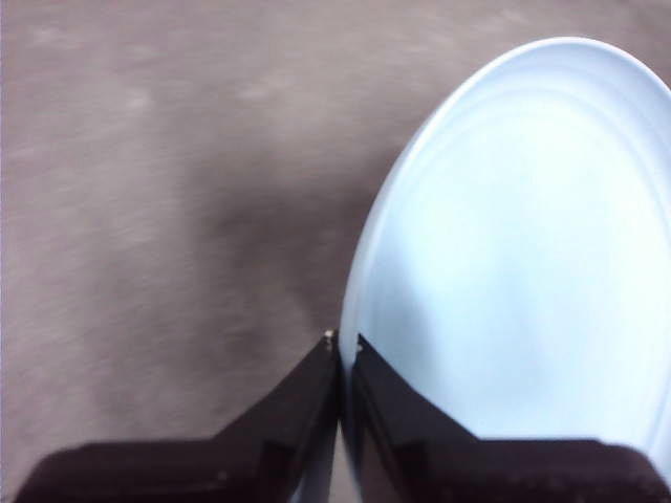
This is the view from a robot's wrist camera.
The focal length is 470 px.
For my depth test, please say which of point (301, 74) and point (190, 371) is the farther object.
A) point (190, 371) B) point (301, 74)
B
So how far away from us is point (570, 365) in this picture?
A) 190 millimetres B) 80 millimetres C) 123 millimetres D) 52 millimetres
A
From where the camera sits, does point (460, 48) lie nearer than point (187, 347)?
A) Yes B) No
B
Compare the depth of point (395, 107) and point (108, 425); which is closer to the camera?
A) point (395, 107) B) point (108, 425)
B
Between point (108, 425) and point (187, 347), what's the distance?
A) 51 millimetres B) 101 millimetres
A
What's the 3D distance point (460, 48) to point (301, 74)?
A) 112 millimetres B) 218 millimetres C) 57 millimetres D) 426 millimetres
A
